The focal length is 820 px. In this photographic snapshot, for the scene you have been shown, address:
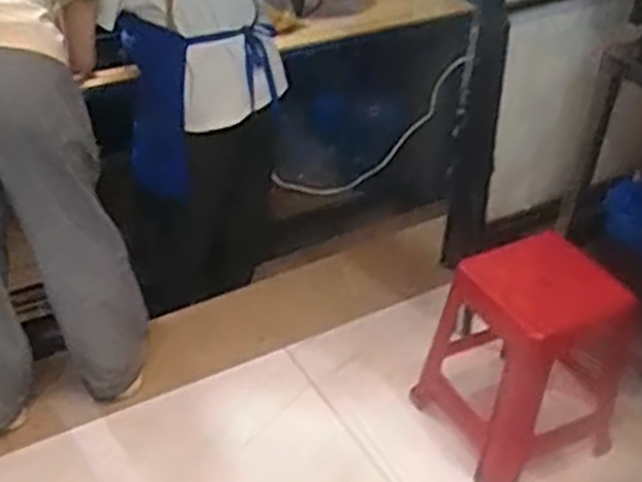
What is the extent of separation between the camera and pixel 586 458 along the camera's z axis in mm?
1727

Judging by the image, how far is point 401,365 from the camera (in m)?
2.000

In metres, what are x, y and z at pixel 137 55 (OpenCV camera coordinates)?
(-0.448, -0.453, 1.989)

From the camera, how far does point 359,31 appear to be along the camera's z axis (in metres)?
2.508

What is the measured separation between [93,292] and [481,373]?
944 millimetres

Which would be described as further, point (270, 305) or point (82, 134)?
point (270, 305)

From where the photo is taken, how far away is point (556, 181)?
6.513 ft

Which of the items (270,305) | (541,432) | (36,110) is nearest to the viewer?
(36,110)

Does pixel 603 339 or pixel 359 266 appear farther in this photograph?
pixel 359 266

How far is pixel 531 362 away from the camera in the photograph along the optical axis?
5.256 feet

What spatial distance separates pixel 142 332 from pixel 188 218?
0.356 m

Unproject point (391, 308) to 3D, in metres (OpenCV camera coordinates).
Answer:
(0.179, 0.172, 2.123)

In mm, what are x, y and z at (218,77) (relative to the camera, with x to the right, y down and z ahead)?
(-239, -380, 1905)

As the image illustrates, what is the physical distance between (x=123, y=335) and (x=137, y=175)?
0.410 m

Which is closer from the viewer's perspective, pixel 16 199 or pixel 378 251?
pixel 16 199

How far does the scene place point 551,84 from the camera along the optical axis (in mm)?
1858

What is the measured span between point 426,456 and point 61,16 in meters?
1.230

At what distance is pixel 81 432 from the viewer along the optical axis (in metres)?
1.793

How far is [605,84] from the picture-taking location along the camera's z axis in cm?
184.0

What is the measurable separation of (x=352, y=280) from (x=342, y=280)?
0.027 meters

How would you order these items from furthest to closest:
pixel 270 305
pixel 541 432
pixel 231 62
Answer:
pixel 270 305 → pixel 231 62 → pixel 541 432

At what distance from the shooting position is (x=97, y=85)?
202.2cm

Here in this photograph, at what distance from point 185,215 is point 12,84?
28.66 inches
